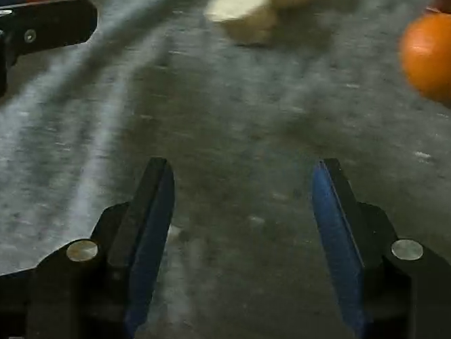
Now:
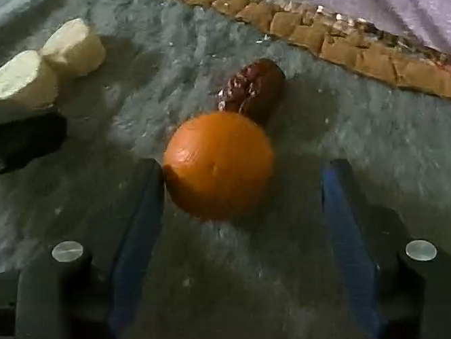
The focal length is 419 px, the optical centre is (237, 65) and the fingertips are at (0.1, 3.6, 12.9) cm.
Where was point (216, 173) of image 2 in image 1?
out of view
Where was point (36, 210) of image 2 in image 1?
[274, 112]
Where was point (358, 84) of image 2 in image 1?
out of view
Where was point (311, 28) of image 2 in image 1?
out of view
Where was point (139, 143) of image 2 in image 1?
[361, 54]
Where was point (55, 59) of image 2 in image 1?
out of view
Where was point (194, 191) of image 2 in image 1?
[434, 76]
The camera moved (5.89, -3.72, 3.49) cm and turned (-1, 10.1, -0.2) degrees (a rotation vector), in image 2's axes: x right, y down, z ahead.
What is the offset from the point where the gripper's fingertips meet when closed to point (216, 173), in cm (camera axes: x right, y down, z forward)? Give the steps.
Match in image 1: out of view, so can't triangulate
Depth by eye ~ 11.3 cm
Right of the camera = (x - centre x) * depth / focal length = (216 - 237) * 11.3 / 419 = -0.6 cm
Down from the camera = (y - centre y) * depth / focal length = (173 - 65) * 11.3 / 419 = 2.9 cm
Offset = (right, down, depth) - fingertips = (-0.6, 2.9, 11.3) - (0.1, 3.6, 12.9) = (-0.7, -0.7, -1.6) cm
Between the fingers? maybe
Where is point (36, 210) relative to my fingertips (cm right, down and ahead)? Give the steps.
Match in image 1: (274, 112)
Lens distortion: too large to triangulate
Depth by eye ~ 13.8 cm
Right of the camera ~ -7.5 cm
Down from the camera ~ 5.4 cm
Offset = (right, down, depth) - fingertips = (-7.5, 5.4, 13.8) - (0.1, 3.6, 12.9) = (-7.6, 1.8, 0.9) cm
Between the fingers? no
